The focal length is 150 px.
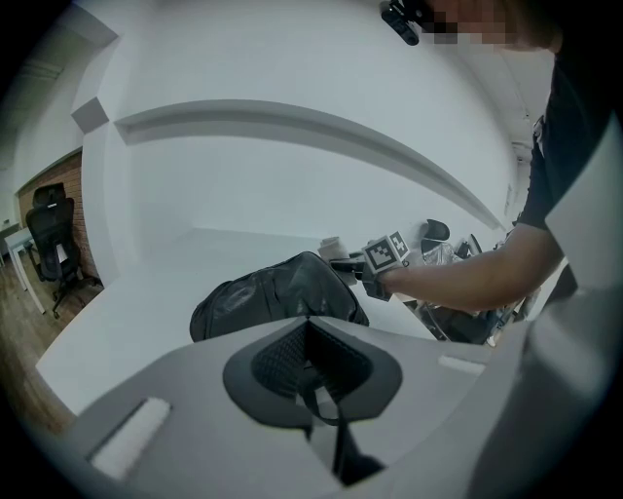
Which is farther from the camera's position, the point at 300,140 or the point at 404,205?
the point at 404,205

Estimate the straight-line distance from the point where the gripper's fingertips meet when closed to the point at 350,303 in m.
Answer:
0.140

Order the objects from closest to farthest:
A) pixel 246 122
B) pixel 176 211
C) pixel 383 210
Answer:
1. pixel 246 122
2. pixel 176 211
3. pixel 383 210

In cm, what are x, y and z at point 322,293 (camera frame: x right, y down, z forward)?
(2.3, 8.5, 26.0)

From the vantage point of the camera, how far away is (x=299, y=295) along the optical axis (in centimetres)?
27.6

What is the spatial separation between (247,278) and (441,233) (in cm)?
155.9

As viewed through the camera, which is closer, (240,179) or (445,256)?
(240,179)

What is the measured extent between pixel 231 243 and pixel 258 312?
55.2cm

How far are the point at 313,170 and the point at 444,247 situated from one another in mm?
1331

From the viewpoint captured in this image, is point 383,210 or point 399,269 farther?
point 383,210

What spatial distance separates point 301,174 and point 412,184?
900mm

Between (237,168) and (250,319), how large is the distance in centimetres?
84.2

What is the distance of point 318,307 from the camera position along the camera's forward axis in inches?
9.54

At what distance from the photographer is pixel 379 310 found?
0.423 m

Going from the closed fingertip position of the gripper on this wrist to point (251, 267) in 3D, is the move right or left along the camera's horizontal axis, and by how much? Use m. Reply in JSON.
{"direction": "left", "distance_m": 0.229}

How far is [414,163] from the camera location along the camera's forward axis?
0.933 m

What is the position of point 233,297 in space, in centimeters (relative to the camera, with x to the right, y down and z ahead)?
(-17.2, 11.3, 29.9)

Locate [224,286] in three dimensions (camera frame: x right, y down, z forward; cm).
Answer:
(-20.8, 9.4, 32.2)

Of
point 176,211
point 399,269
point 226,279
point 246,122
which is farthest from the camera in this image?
point 176,211

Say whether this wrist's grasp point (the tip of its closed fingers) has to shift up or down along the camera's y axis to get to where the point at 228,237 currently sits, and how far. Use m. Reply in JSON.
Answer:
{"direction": "up", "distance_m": 0.111}

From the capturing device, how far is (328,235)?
104.4cm

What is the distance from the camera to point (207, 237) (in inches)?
28.67

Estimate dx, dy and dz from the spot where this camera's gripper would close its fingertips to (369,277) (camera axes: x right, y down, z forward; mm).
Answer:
(128, 15, 210)

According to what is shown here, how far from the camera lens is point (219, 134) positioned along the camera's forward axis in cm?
64.9

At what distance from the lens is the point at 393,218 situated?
3.578ft

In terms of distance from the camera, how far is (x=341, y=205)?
0.971 m

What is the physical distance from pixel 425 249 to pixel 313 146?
1.144 m
